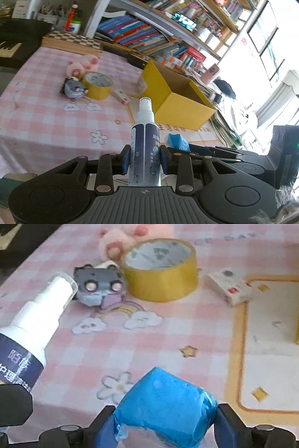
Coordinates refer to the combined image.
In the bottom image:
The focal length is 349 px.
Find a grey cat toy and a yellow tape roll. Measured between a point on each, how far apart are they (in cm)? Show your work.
Grey cat toy: at (99, 287), depth ≈ 37.7 cm
Yellow tape roll: at (160, 271), depth ≈ 37.6 cm
Gap across the image ≈ 6.9 cm
Depth gap = 37.7 - 37.6 = 0.1 cm
Straight-line distance = √(gap across the image² + depth gap²) = √(6.9² + 0.1²) = 6.9 cm
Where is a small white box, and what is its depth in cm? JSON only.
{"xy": [232, 285], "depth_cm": 38.0}
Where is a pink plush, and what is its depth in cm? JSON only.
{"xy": [139, 229], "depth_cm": 43.3}
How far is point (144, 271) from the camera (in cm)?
37.8
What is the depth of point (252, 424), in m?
0.265
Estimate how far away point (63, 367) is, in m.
0.343
